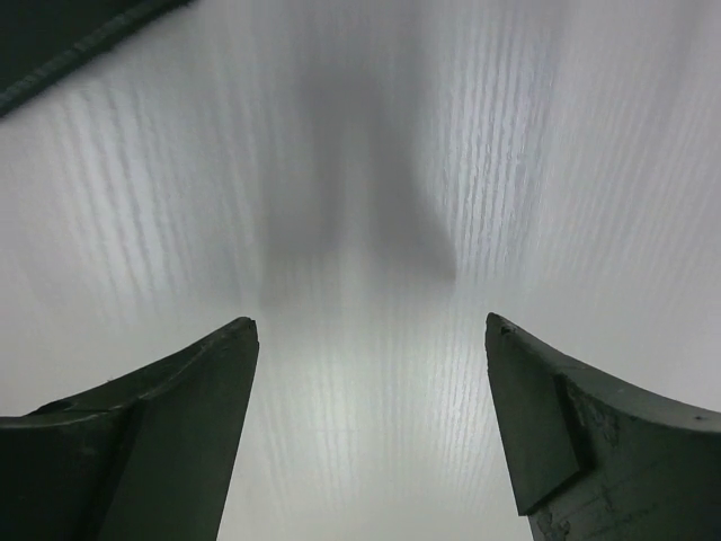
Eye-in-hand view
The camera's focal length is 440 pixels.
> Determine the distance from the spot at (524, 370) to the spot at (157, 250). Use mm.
About 117 mm.
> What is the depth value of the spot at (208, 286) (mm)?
About 152 mm.
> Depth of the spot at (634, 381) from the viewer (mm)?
About 202 mm.
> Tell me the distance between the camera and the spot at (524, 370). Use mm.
About 108 mm.
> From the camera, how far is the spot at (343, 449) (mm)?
About 203 mm.
